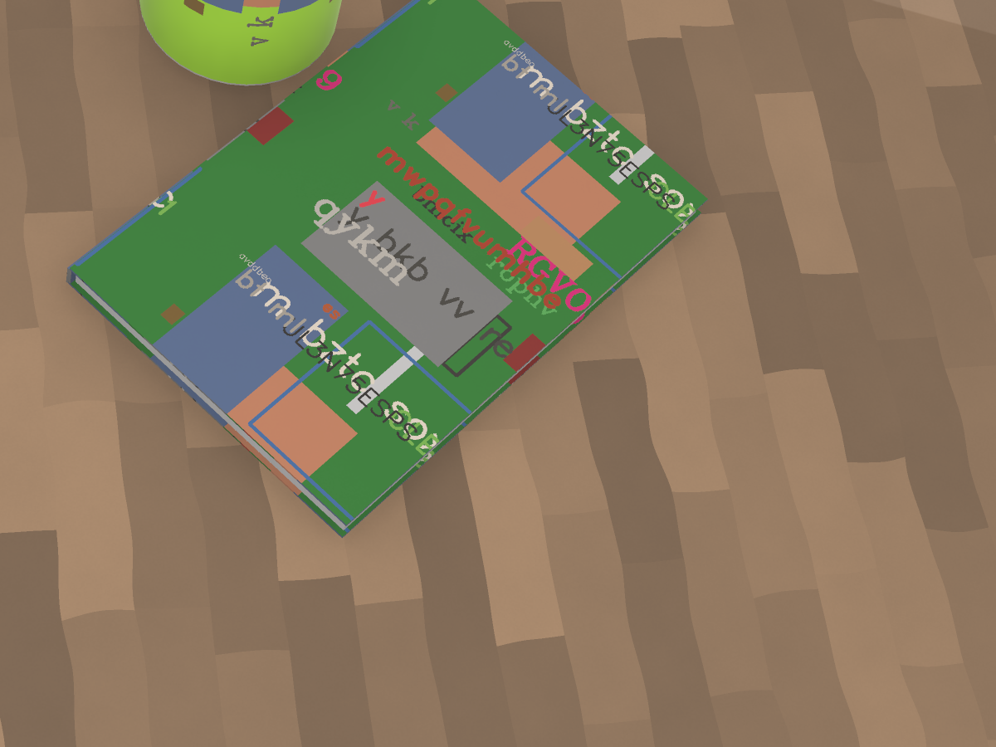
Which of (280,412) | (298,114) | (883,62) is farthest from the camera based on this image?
(883,62)

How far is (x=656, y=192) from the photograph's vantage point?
95.6cm

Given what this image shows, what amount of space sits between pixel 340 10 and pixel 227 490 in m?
0.208

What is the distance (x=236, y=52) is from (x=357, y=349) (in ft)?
0.396

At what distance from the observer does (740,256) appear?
963 millimetres

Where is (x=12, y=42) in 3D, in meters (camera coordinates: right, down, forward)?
(-0.177, -0.121, 0.946)

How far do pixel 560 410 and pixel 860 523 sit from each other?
11.3 centimetres

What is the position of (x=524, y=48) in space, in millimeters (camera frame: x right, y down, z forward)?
(10, -122, 976)

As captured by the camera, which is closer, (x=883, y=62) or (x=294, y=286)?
(x=294, y=286)

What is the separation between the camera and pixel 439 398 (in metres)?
0.897

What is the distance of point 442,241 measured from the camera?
0.928 m

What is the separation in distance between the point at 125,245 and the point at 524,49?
0.176m

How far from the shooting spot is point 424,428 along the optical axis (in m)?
0.891

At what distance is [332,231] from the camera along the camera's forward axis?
921 millimetres

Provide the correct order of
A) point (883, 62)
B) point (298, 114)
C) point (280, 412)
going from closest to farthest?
point (280, 412) < point (298, 114) < point (883, 62)

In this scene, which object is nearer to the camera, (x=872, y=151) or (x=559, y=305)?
(x=559, y=305)

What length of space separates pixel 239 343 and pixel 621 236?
149mm

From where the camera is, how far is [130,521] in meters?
0.864

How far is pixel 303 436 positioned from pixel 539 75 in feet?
0.594

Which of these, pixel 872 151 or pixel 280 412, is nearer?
pixel 280 412

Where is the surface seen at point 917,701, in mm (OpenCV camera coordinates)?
(144, 113, 889)

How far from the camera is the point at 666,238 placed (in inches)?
37.73

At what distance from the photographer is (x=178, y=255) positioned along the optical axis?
2.967ft
